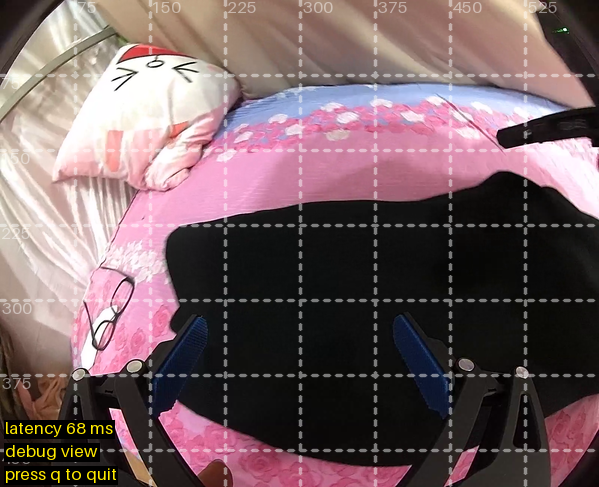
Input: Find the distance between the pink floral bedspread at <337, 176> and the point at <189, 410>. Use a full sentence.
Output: The straight-line distance between the pink floral bedspread at <337, 176> and the point at <189, 410> is 28.2 cm.
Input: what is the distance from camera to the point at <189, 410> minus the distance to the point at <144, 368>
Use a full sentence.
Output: Taking the point at <144, 368> as the reference, the point at <189, 410> is farther away by 9.0 cm.
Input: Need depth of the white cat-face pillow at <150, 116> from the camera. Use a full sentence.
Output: Measured from the camera, the white cat-face pillow at <150, 116> is 30.4 cm away.
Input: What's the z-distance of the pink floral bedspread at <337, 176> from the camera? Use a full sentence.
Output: Seen from the camera, the pink floral bedspread at <337, 176> lies at a depth of 25.0 cm.
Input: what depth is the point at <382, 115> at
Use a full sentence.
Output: The point at <382, 115> has a depth from the camera of 29.8 cm.
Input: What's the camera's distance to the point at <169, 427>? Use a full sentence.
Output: From the lens, the point at <169, 427> is about 14.5 cm away.
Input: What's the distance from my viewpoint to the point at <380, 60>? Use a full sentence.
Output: The camera depth at the point at <380, 60> is 30.7 cm.
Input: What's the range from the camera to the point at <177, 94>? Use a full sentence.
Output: The distance between the lens and the point at <177, 94> is 31.9 cm.
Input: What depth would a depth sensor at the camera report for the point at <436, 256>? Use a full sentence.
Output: The range from the camera to the point at <436, 256> is 15.5 cm.
